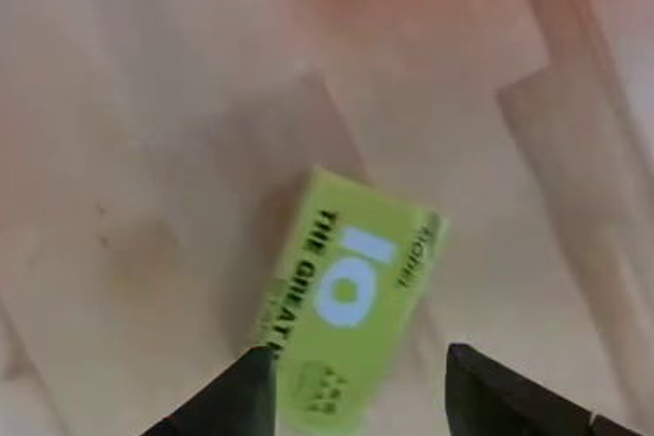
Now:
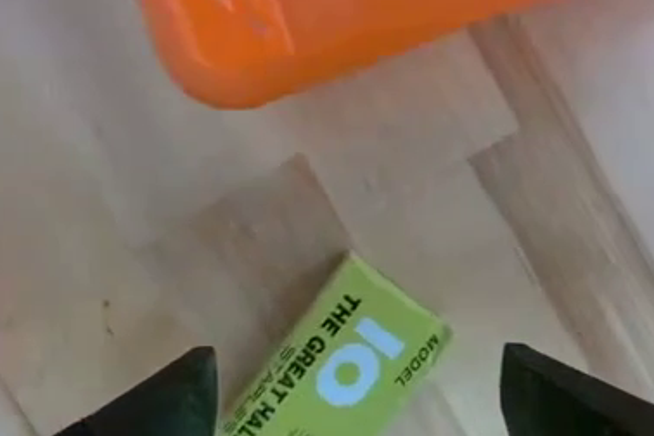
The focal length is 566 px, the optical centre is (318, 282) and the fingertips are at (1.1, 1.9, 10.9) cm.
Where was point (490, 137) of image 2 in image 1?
[519, 71]
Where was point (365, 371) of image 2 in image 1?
[363, 284]
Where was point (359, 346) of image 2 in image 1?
[349, 260]
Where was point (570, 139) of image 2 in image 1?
[603, 80]
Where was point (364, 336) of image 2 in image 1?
[351, 248]
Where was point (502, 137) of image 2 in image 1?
[532, 72]
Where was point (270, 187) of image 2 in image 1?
[282, 102]
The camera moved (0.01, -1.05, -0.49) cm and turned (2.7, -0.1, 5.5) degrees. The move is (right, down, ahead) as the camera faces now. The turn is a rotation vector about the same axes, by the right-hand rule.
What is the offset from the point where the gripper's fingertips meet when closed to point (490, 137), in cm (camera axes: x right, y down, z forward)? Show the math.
Same point in image 1: (519, 71)
Lens distortion: small
Corrected for the turn = (519, 71) rotated by (-2.7, 0.1, -5.5) degrees = (497, 83)
Parallax in y = 83 - 137 = -54 px
Pixels from centre = 83 - 282 = -199 px
Depth = (focal length · move down - pixels from centre · move ahead) / parallax = (566 · (-1.05) - (-199) · (-0.49)) / (-54) = (-594.3 - 97.51) / (-54) = -691.81 / (-54) = 12.8 cm
Right of the camera = (x - centre x) · depth / focal length = (490 - 318) · 12.8 / 566 = 3.9 cm
Down from the camera = (y - centre y) · depth / focal length = (137 - 282) · 12.8 / 566 = -3.3 cm
From the fingertips = (right, down, depth) - fingertips = (3.9, -3.3, 12.8) - (1.1, 1.9, 10.9) = (2.8, -5.2, 1.9) cm
Would closing now pinch that exact spot? no
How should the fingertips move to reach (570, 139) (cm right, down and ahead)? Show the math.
Same point in image 1: (603, 80)
Lens distortion: small
Corrected for the turn = (603, 80) rotated by (-2.7, 0.1, -5.5) degrees = (580, 84)
Parallax in y = 84 - 139 = -55 px
Pixels from centre = 84 - 282 = -198 px
Depth = (focal length · move down - pixels from centre · move ahead) / parallax = (566 · (-1.05) - (-198) · (-0.49)) / (-55) = (-594.3 - 97.02) / (-55) = -691.32 / (-55) = 12.6 cm
Right of the camera = (x - centre x) · depth / focal length = (570 - 318) · 12.6 / 566 = 5.6 cm
Down from the camera = (y - centre y) · depth / focal length = (139 - 282) · 12.6 / 566 = -3.2 cm
From the fingertips = (right, down, depth) - fingertips = (5.6, -3.2, 12.6) - (1.1, 1.9, 10.9) = (4.5, -5.1, 1.7) cm
Would closing now pinch that exact spot? no
